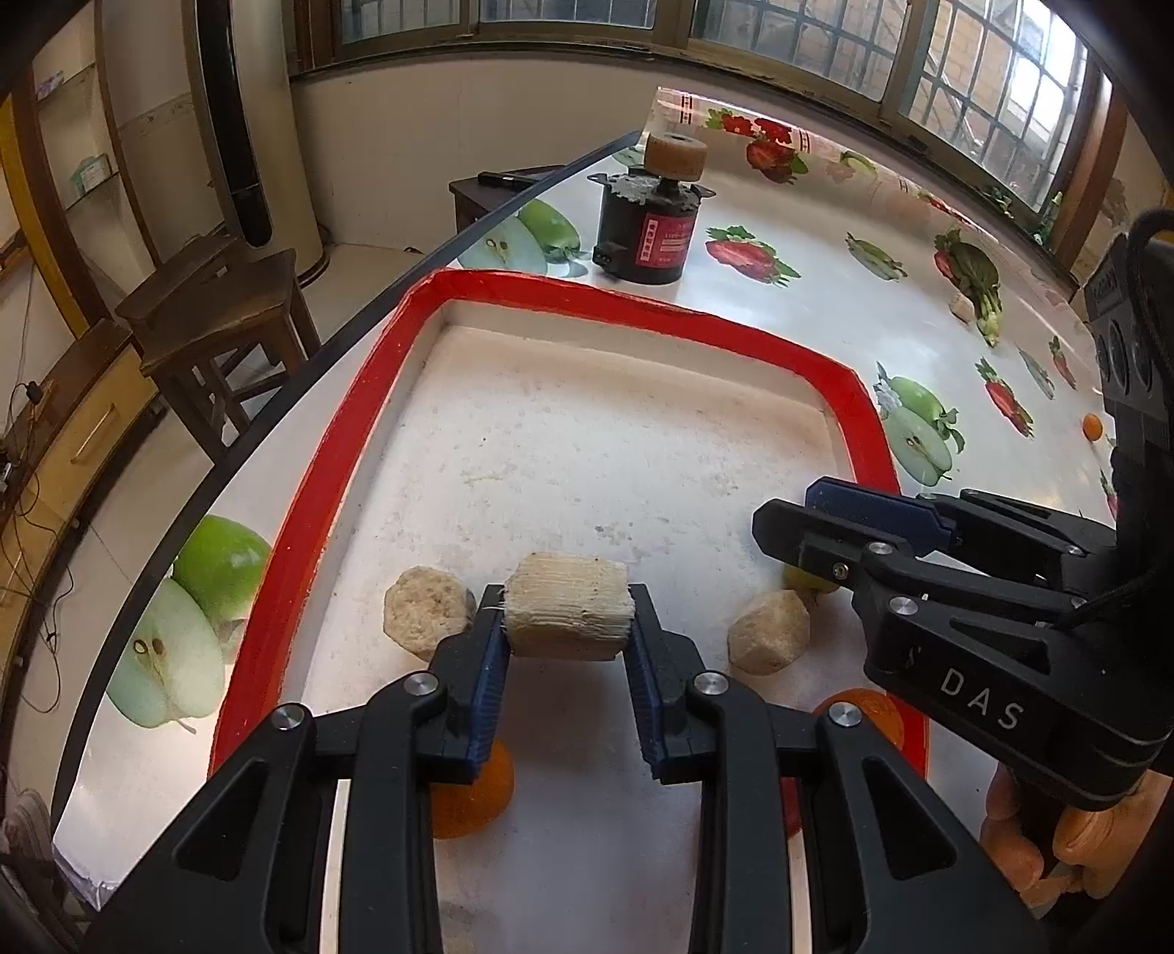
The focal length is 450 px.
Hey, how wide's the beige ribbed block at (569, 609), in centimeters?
3.1 centimeters

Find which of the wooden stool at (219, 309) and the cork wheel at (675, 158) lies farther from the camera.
the wooden stool

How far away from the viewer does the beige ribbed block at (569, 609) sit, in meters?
0.104 meters

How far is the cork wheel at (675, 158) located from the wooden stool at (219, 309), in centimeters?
94.4 centimeters

